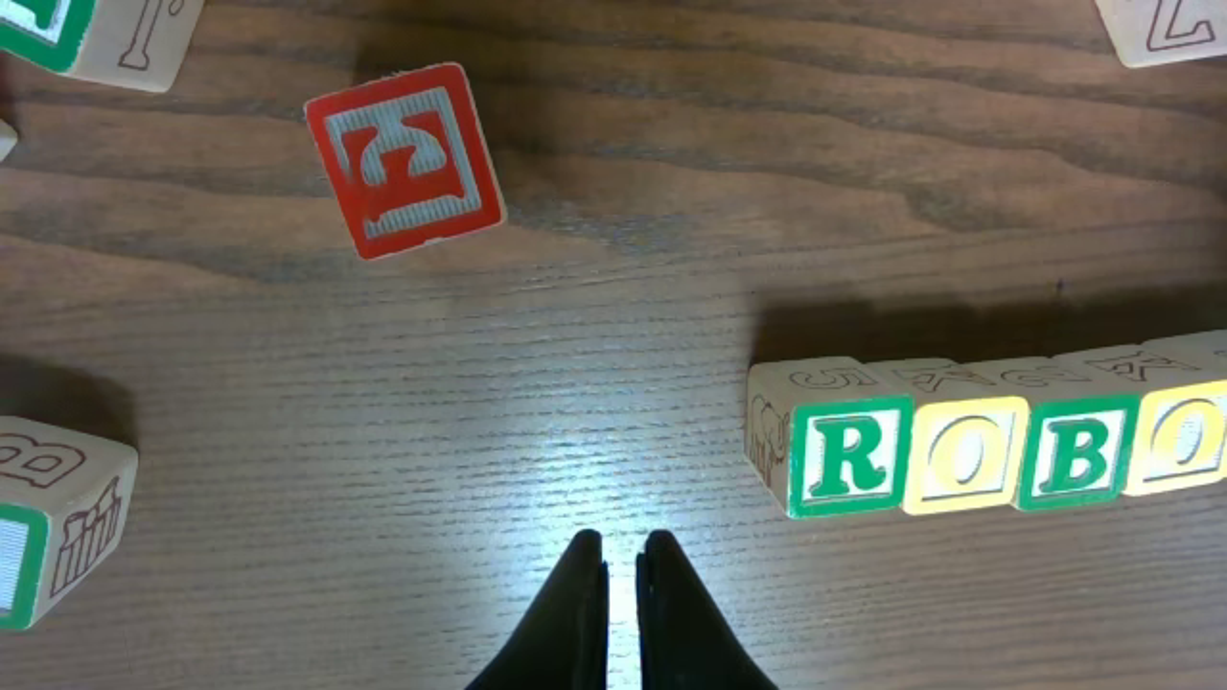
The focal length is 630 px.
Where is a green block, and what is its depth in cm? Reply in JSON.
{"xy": [1080, 437], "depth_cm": 15.2}
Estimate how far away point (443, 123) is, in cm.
11.2
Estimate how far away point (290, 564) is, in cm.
16.6
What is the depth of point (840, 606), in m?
0.20
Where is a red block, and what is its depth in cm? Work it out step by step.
Pixel: (393, 127)
Edges: (381, 81), (428, 239)
Apparent size = √((428 − 381)² + (239 − 81)²) = 165 px
Real size ≈ 2.9 cm
Depth = focal length × real size ÷ apparent size = 630 × 2.9 ÷ 165 = 11.1 cm
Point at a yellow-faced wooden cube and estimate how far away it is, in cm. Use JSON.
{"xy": [969, 418], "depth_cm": 14.6}
